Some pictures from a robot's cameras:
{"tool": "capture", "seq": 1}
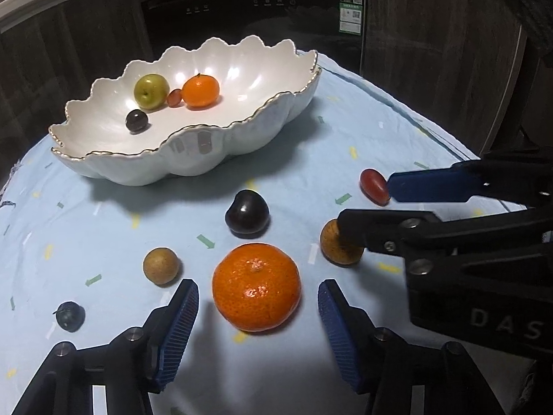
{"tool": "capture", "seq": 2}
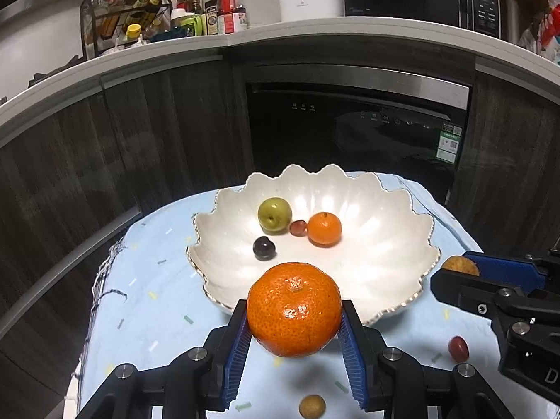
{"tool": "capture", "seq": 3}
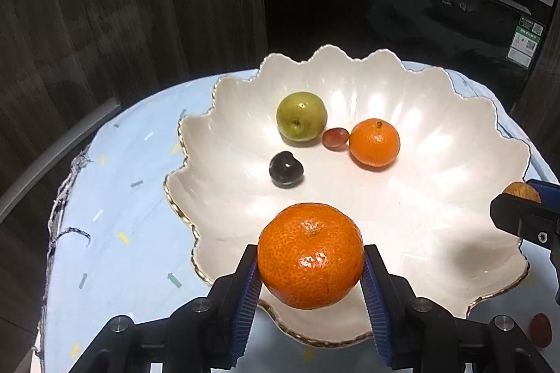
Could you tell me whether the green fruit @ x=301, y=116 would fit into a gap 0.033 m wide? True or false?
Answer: false
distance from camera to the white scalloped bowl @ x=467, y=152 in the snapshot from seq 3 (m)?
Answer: 0.241 m
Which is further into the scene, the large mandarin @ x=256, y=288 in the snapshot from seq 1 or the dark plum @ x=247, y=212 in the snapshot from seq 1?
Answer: the dark plum
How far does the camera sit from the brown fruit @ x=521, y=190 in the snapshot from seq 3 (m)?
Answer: 0.117 m
